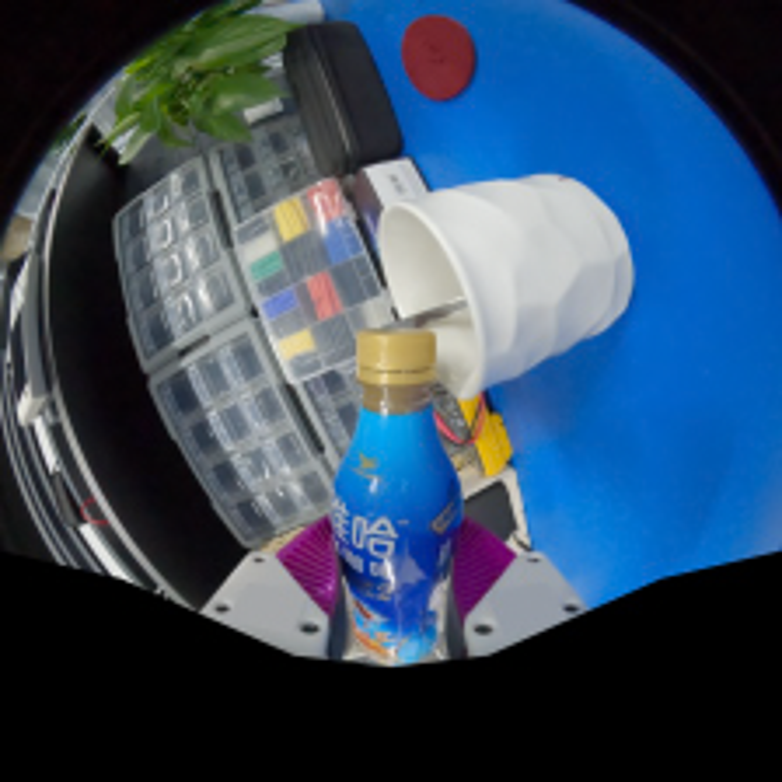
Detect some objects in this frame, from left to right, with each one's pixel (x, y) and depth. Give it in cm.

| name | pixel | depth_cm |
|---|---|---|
| clear plastic organizer box | [183, 284] | 30.0 |
| clear plastic organizer box | [228, 410] | 33.9 |
| clear plastic organizer box | [277, 158] | 30.1 |
| yellow connector | [291, 218] | 27.0 |
| yellow connector | [298, 343] | 30.7 |
| clear plastic organizer box | [308, 274] | 28.6 |
| clear plastic organizer box | [333, 396] | 36.8 |
| small white box | [385, 183] | 21.4 |
| yellow connector | [493, 448] | 30.7 |
| white cup | [542, 267] | 8.1 |

